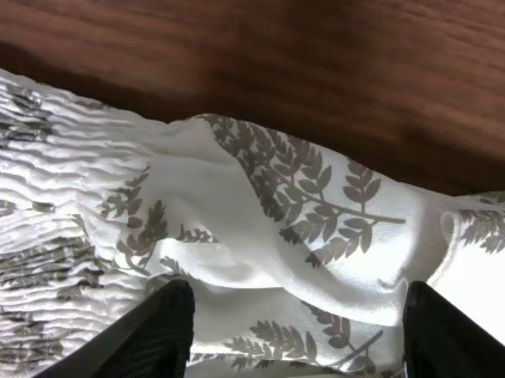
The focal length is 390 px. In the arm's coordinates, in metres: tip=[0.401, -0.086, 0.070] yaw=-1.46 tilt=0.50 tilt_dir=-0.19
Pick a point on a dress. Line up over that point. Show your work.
Dress: pixel (321, 211)
Going straight down, the gripper lands at: (268, 255)
Gap right in the image ~ 0.022 m
Gap up in the image ~ 0.016 m
Image right, in the arm's axes = (cos(yaw), sin(yaw)) = (cos(-1.46), sin(-1.46)) = (0.111, -0.994)
Image up, in the arm's axes = (-sin(yaw), cos(yaw)) = (0.994, 0.111)
Move = gap right * image right + gap up * image up = 0.022 * (0.111, -0.994) + 0.016 * (0.994, 0.111) = (0.018, -0.020) m
Goal = tip + move = (0.401, -0.086) + (0.018, -0.020) = (0.419, -0.106) m
Length of the move = sqrt(0.018**2 + (-0.020)**2) = 0.027 m
Lined up before moving (within 0.02 m)? 0.027 >= 0.02, so no
